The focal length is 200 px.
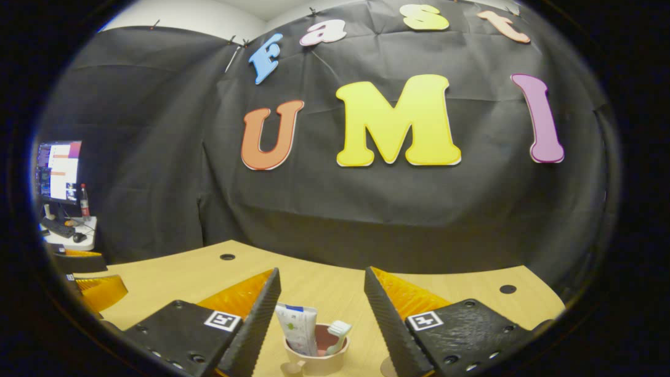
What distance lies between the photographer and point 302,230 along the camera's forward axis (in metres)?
0.62

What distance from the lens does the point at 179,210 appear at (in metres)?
0.72

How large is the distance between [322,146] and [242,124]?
1.545ft

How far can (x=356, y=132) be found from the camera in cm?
57.8

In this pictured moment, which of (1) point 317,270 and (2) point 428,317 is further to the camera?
(1) point 317,270

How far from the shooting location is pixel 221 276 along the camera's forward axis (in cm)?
43.9

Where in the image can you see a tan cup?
(316, 363)

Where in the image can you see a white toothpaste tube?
(298, 328)

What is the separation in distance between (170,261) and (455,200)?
0.92 meters

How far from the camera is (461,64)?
0.42 meters

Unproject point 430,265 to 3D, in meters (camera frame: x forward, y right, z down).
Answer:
(0.472, 0.267, 0.245)

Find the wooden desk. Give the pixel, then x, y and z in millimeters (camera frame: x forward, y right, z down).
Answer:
(207, 289), at (358, -312, 289)

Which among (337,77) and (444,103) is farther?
(337,77)

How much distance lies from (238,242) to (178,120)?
2.497 feet

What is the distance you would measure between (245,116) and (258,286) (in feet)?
2.99

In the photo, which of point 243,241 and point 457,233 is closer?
point 457,233

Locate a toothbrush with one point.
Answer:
(339, 329)

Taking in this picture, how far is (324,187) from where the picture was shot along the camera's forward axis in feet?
1.98

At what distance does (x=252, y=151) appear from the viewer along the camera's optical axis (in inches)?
29.79

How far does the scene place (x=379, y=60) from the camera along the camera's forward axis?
554 millimetres

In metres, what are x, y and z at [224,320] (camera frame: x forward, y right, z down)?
(0.062, -0.051, 0.071)
